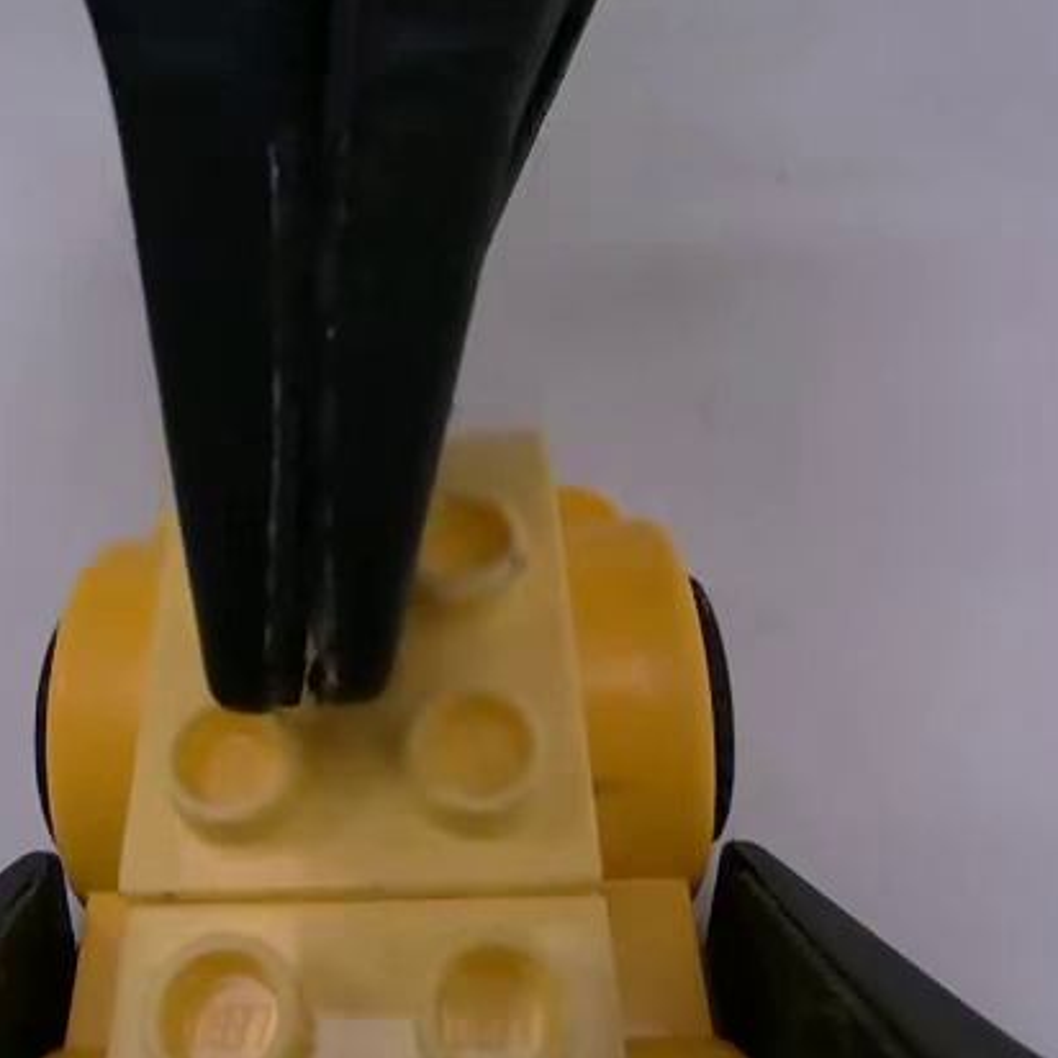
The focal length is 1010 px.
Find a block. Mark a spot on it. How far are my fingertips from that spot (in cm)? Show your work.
Where the fingertips would meet: at (395, 907), depth: about 9.5 cm
Block: at (432, 1020), depth: about 6.1 cm
Ahead = object depth - fingertip depth = 6.1 - 9.5 = -3.4 cm
Right of the fingertips: about 0.2 cm
Down from the fingertips: about -0.6 cm
Straight-line distance = sqrt(ahead^2 + right^2 + down^2) = sqrt((-3.4)^2 + 0.2^2 + (-0.6)^2) = 3.5 cm
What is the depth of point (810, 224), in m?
0.156
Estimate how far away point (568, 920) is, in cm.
6.4
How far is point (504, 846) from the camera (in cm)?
6.6
